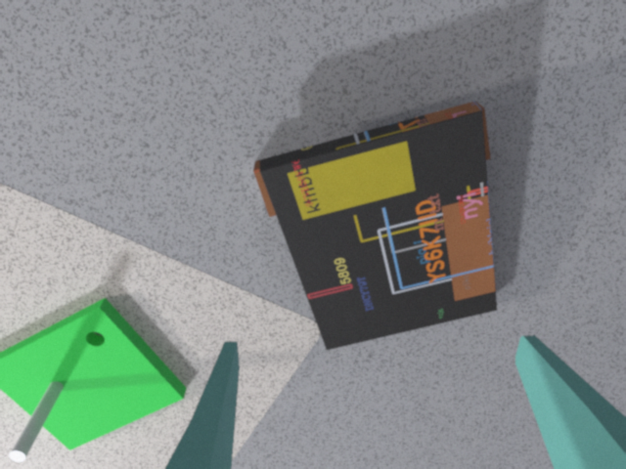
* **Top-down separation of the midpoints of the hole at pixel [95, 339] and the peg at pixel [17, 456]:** 6 cm
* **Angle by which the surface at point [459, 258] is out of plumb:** 82 degrees
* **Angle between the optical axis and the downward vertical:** 28 degrees
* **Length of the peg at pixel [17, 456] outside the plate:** 6 cm
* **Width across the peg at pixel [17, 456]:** 1 cm
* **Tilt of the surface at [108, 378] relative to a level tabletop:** 0 degrees
